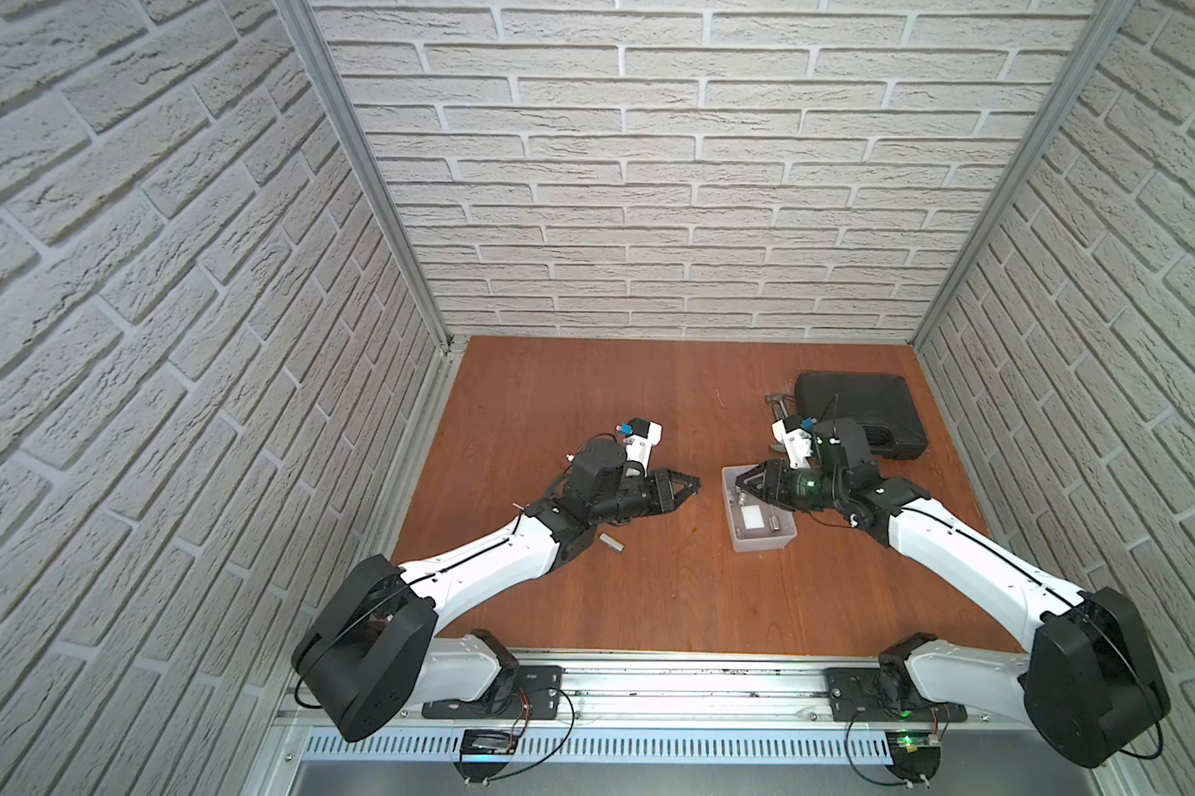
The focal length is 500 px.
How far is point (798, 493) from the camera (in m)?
0.727
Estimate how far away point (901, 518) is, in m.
0.574
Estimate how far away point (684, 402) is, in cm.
111.7
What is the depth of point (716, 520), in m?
0.935
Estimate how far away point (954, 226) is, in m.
1.024
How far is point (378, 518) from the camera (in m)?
0.988
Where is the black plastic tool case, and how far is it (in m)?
(823, 399), 1.067 m
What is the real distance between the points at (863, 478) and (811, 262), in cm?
59.7
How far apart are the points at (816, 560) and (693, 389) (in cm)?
44.6
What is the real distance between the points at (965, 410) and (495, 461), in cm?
101.3
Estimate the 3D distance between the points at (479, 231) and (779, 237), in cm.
62.8
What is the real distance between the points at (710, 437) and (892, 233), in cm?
57.3
